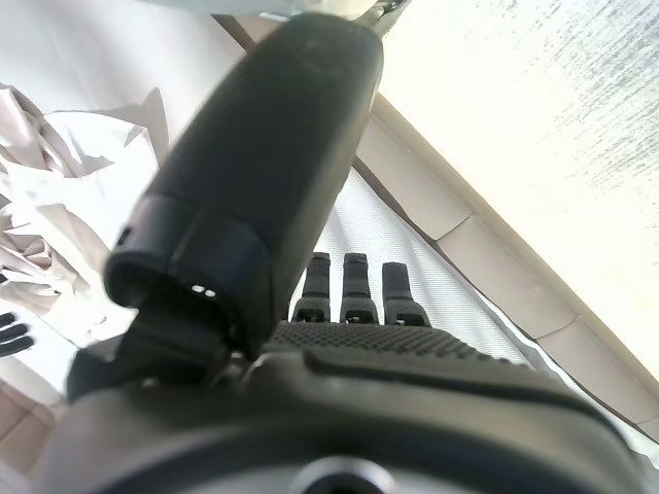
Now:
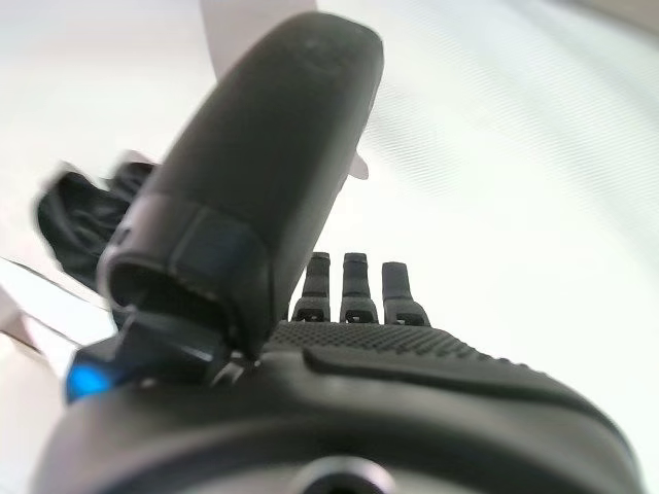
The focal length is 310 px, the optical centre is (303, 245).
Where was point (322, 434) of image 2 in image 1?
on the gripper
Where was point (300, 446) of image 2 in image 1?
on the gripper
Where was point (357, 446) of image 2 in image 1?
on the gripper
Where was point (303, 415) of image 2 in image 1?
on the gripper
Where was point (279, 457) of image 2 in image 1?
on the gripper
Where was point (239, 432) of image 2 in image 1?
on the gripper
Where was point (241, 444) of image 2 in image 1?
on the gripper
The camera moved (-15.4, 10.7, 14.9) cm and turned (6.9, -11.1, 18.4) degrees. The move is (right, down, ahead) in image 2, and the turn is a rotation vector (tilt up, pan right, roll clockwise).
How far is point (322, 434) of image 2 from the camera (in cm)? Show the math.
Match in image 1: it moves with the camera, so can't triangulate
Depth ≈ 4.2 cm
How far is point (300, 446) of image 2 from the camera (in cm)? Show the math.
Match in image 1: it moves with the camera, so can't triangulate
Depth ≈ 4.2 cm
